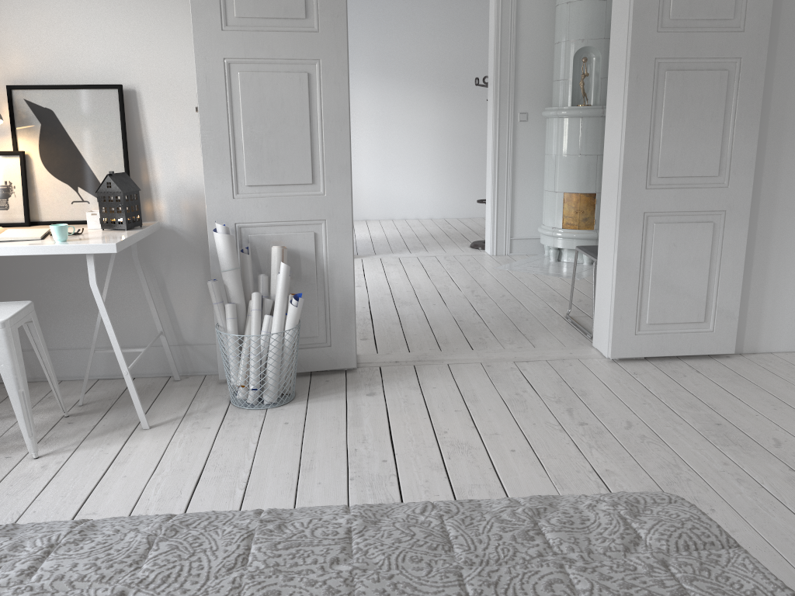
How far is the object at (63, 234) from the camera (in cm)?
265.4
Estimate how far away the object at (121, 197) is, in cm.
296.3
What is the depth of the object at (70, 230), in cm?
280.3
